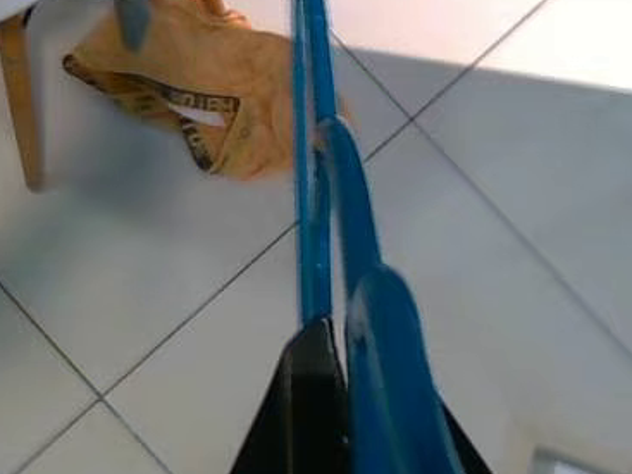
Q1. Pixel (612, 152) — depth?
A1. 104.1 cm

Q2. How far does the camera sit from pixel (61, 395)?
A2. 76.2 cm

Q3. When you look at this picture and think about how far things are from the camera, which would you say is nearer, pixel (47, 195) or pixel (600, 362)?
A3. pixel (47, 195)

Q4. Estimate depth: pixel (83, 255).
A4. 81.4 cm

